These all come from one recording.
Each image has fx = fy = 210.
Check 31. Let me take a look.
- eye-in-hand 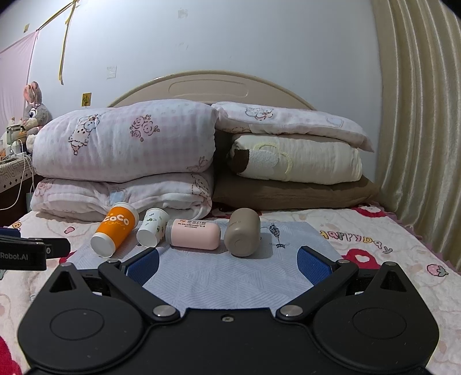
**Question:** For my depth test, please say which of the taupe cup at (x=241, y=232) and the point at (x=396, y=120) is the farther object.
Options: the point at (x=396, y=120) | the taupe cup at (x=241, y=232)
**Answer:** the point at (x=396, y=120)

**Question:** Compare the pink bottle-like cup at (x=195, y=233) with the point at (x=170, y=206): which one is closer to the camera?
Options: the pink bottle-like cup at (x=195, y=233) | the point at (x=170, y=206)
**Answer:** the pink bottle-like cup at (x=195, y=233)

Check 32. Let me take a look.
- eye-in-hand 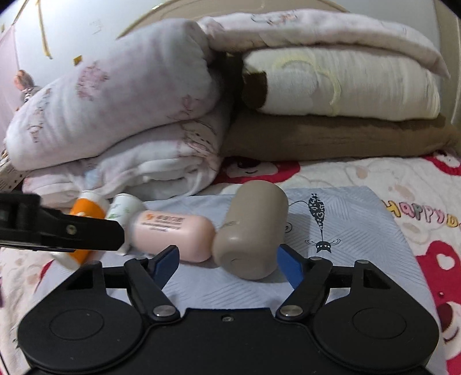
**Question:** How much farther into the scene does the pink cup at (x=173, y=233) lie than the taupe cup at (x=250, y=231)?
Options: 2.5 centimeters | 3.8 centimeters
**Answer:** 3.8 centimeters

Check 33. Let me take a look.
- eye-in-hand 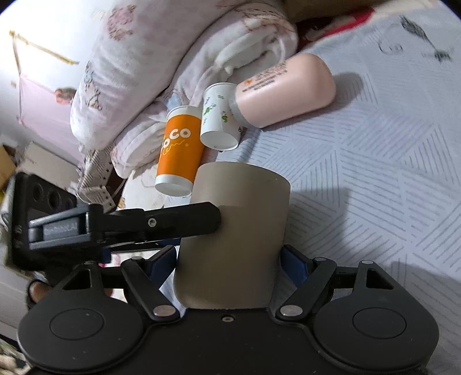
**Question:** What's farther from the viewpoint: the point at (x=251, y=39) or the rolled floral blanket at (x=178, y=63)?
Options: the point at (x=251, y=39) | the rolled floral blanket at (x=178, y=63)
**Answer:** the rolled floral blanket at (x=178, y=63)

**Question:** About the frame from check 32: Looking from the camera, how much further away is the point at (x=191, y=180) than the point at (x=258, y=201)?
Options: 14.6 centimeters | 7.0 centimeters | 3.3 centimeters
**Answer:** 14.6 centimeters

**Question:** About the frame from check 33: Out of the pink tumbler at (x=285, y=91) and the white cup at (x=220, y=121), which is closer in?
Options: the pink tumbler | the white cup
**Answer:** the pink tumbler

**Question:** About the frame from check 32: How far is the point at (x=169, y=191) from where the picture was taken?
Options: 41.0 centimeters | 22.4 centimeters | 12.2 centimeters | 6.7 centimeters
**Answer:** 41.0 centimeters

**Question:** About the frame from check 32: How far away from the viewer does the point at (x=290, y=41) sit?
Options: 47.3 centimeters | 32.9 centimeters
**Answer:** 32.9 centimeters

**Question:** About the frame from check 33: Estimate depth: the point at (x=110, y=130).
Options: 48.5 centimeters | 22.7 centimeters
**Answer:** 48.5 centimeters

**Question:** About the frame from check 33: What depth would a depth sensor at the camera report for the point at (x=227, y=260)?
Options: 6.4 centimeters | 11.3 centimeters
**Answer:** 11.3 centimeters

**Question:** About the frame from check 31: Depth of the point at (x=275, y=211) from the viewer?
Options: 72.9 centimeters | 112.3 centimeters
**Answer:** 72.9 centimeters

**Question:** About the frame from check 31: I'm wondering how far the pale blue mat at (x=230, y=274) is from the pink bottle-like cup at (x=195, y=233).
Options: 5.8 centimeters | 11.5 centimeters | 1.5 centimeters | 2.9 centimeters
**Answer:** 11.5 centimeters

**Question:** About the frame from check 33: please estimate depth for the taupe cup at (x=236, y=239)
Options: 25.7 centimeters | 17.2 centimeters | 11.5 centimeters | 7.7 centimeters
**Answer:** 11.5 centimeters

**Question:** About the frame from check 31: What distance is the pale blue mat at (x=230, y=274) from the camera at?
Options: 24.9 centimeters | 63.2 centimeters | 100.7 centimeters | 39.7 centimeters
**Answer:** 39.7 centimeters

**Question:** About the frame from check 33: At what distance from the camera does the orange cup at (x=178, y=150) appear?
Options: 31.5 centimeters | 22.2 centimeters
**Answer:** 31.5 centimeters

